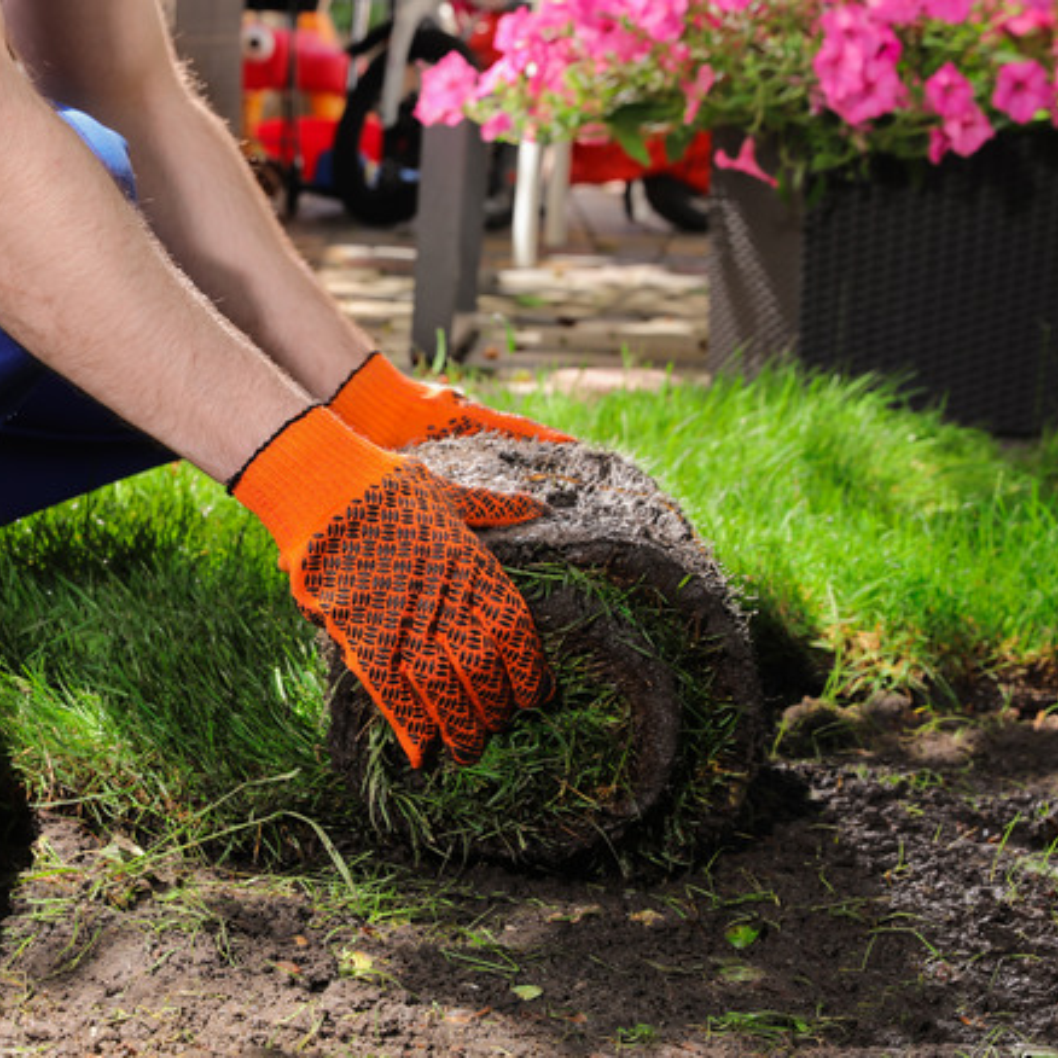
Tell me the distance between the camera and the glove cuff located at (307, 477). Give it in centimetres. 134 cm.
the black planter located at (911, 278) further from lens than the orange glove located at (399, 580)
Answer yes or no. Yes.
Checking: how far is pixel (423, 653) from my camera right now, in centimetres? 132 cm.
